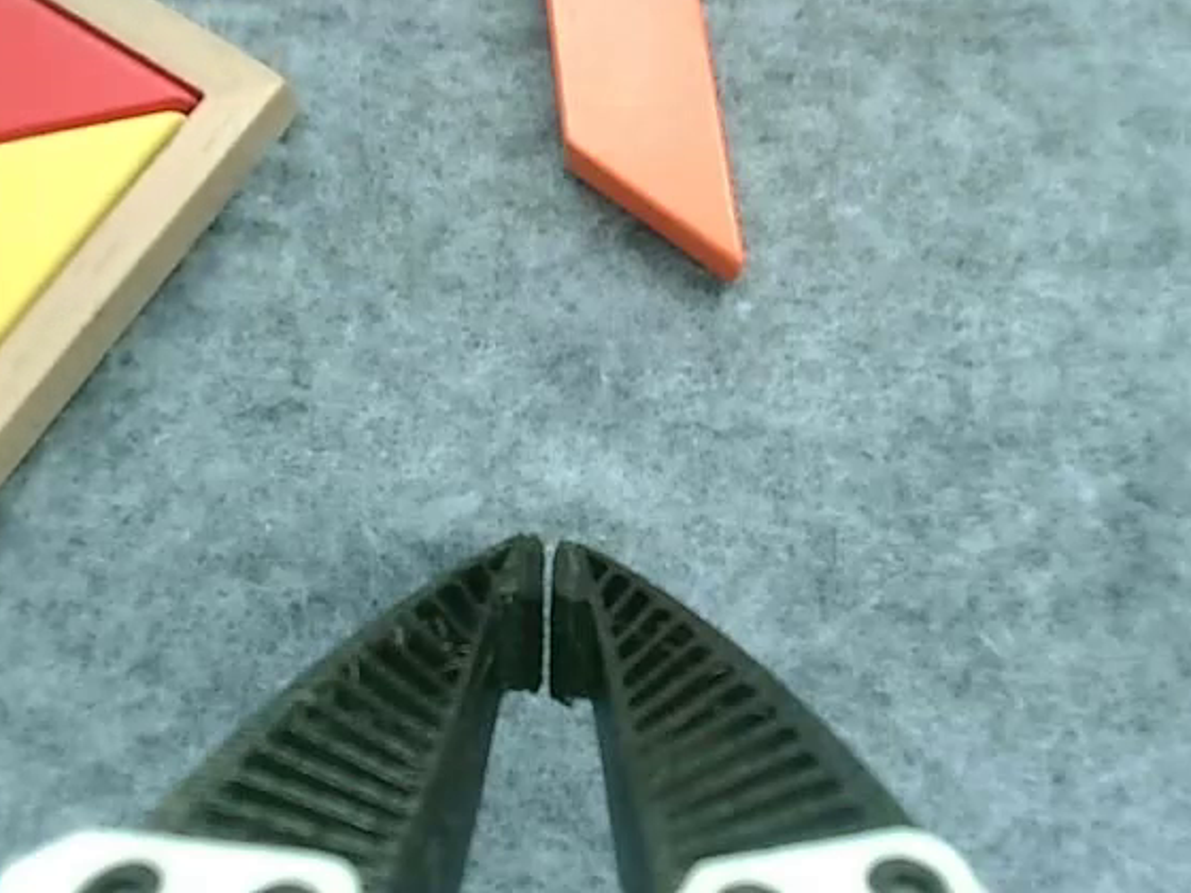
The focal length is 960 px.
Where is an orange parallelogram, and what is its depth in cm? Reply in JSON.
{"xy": [639, 79], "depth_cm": 15.5}
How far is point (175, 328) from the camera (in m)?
0.15
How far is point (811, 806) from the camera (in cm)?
8.3
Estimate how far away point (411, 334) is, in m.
0.15
